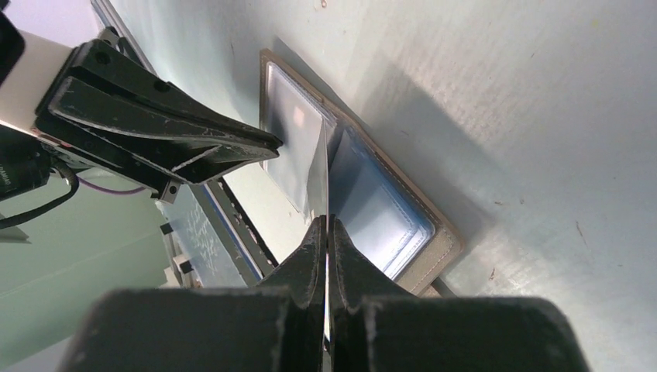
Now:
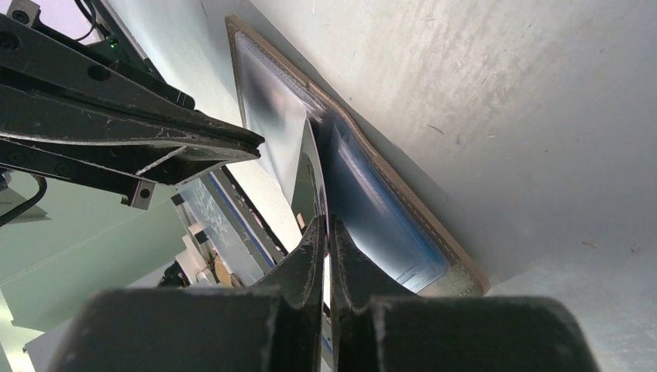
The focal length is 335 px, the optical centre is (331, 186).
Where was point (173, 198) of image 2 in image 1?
[163, 227]
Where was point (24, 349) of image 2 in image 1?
out of view
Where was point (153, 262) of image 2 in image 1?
hidden
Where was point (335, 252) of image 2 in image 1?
on the gripper
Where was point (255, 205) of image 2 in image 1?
[252, 221]
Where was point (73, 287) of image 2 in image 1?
[39, 321]
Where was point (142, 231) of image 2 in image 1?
[123, 263]
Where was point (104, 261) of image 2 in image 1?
[77, 293]
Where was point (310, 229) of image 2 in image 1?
on the gripper
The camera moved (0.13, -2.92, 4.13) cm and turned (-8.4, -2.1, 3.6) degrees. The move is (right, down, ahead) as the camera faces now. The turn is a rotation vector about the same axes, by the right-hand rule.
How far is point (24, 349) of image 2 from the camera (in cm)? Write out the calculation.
In image 1: out of view, so can't triangulate
Depth by eye ≈ 176.9 cm
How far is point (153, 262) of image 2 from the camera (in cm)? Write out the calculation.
In image 1: hidden, so can't triangulate
Depth by eye ≈ 182.4 cm
